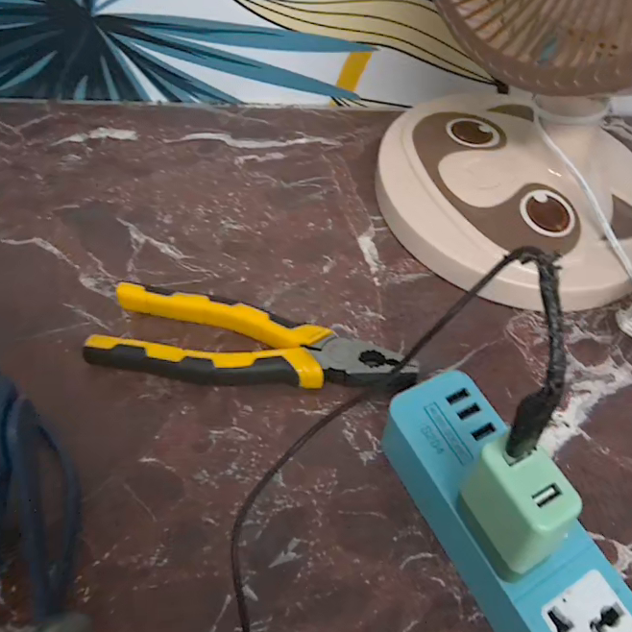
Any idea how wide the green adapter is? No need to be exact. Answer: 42 millimetres.
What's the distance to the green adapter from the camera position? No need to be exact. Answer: 245 millimetres.
